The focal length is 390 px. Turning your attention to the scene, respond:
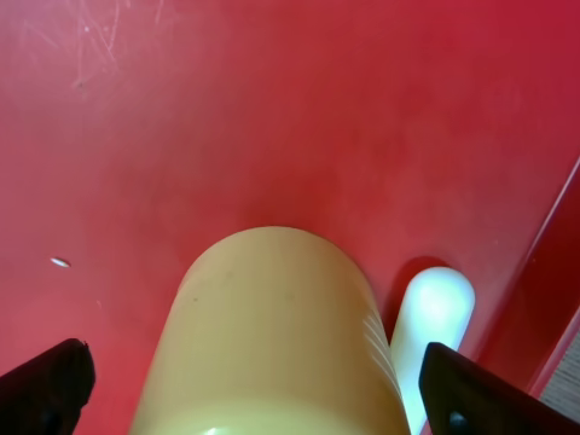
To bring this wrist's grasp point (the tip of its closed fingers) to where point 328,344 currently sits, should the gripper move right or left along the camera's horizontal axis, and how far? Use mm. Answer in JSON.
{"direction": "right", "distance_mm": 17}

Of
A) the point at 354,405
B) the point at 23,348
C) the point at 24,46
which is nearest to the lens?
the point at 354,405

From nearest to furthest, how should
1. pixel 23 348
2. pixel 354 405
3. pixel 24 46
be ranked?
1. pixel 354 405
2. pixel 24 46
3. pixel 23 348

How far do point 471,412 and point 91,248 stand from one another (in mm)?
128

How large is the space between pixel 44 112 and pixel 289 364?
12.0 cm

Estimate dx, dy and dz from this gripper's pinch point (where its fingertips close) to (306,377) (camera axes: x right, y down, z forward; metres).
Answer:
(0.012, -0.004, -0.019)

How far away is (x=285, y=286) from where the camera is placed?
0.101 meters

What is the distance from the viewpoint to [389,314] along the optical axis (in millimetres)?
146

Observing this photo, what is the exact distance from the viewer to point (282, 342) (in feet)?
0.271

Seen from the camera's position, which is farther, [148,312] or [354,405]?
[148,312]

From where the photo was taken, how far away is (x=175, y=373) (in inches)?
3.18

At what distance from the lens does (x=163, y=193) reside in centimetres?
13.6

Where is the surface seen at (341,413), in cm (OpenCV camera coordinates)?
(0.9, 3.5, 7.0)

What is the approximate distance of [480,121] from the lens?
0.132 metres

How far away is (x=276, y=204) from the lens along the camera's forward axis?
0.137 m

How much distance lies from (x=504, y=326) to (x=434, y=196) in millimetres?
53

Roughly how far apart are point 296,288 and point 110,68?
0.316ft

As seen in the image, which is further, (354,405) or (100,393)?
(100,393)

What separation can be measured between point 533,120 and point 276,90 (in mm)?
83

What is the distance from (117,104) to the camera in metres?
0.130

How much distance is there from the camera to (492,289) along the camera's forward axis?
0.144m

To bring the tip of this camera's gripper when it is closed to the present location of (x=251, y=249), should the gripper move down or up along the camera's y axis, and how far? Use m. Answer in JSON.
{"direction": "up", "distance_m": 0.025}

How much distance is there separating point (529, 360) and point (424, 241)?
51 mm

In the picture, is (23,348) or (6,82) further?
(23,348)

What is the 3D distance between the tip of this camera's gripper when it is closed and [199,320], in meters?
0.016

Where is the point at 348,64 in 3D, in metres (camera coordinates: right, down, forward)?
(0.019, -0.049, 0.128)

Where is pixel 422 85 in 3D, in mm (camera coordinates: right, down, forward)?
(42, -43, 130)
